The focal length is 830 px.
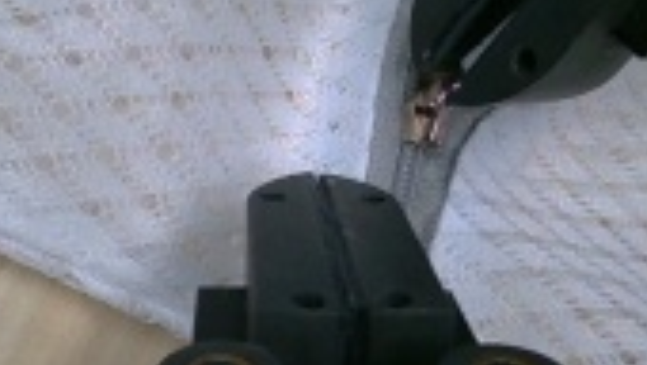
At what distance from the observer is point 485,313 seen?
0.119m

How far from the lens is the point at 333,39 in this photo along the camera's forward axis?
0.410 ft

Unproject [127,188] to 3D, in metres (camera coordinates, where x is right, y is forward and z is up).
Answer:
(-0.026, 0.110, -0.001)

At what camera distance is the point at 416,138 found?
0.402ft

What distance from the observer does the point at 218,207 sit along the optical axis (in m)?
0.113

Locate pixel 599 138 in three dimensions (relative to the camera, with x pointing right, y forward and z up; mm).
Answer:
(43, 133, 7)

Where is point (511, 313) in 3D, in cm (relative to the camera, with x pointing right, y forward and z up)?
(2.7, 12.0, -1.9)

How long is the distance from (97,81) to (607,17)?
0.065m

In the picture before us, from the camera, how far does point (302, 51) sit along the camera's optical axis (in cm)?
12.3

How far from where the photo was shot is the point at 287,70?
122 millimetres

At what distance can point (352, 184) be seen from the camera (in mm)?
94

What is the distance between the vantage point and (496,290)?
0.395 feet

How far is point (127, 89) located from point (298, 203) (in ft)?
0.126

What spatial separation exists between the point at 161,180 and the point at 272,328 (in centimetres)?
5.2

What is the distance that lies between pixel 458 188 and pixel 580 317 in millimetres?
26

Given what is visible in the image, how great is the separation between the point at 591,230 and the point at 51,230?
79 mm

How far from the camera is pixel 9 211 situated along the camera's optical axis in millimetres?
104
